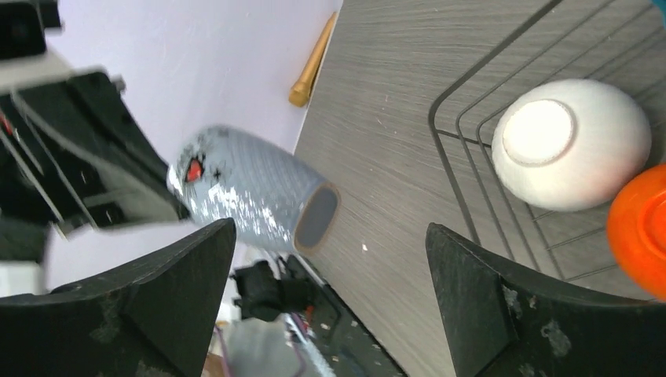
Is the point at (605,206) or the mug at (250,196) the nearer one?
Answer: Out of the point at (605,206) and the mug at (250,196), closest to the camera is the mug at (250,196).
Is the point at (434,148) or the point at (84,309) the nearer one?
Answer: Out of the point at (434,148) and the point at (84,309), closest to the camera is the point at (84,309).
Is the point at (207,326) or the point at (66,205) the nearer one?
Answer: Out of the point at (207,326) and the point at (66,205), closest to the camera is the point at (207,326).
